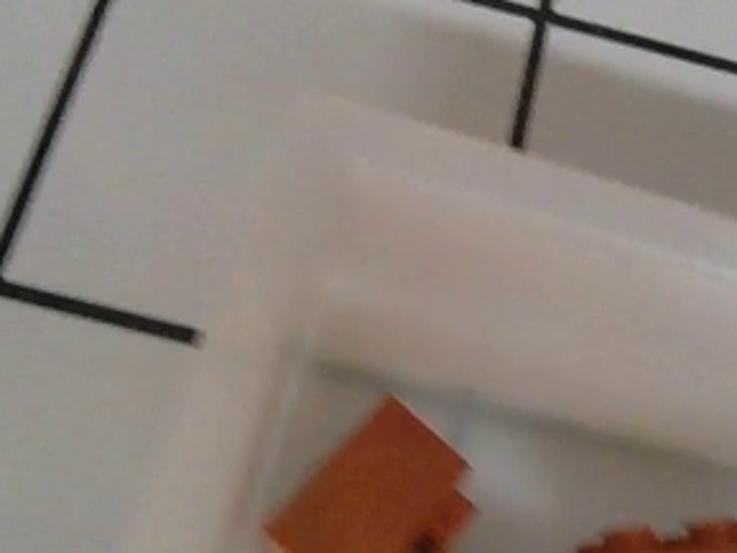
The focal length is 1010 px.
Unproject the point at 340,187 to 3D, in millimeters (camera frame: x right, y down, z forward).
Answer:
(-4, -12, 140)

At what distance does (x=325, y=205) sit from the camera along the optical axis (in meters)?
0.136

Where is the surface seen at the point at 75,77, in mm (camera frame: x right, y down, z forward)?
(-65, -44, 227)

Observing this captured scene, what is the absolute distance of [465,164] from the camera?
14.0cm

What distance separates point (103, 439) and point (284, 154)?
0.285 ft

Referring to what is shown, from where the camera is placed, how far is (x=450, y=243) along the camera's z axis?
0.150m

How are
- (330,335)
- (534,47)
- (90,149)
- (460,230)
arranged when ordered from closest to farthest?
(460,230), (330,335), (90,149), (534,47)

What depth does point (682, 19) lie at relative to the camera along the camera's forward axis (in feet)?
0.815

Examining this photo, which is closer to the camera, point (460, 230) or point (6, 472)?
point (460, 230)

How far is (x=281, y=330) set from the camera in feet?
0.426

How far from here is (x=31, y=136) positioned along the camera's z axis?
221mm

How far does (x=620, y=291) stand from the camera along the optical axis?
148 mm

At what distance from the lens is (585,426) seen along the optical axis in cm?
19.8

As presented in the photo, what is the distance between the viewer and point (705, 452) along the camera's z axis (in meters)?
0.194

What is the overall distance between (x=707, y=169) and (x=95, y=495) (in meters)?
0.152

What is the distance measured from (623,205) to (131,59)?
0.433 feet

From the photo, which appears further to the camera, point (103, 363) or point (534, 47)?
point (534, 47)

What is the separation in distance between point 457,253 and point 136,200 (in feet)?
0.301

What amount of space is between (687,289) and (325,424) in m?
0.082

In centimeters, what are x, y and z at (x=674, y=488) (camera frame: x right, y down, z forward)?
(6.1, 4.2, 19.8)

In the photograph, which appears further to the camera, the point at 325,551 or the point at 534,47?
the point at 534,47

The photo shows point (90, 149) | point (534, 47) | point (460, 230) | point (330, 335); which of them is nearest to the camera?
point (460, 230)

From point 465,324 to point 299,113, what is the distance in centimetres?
5.0
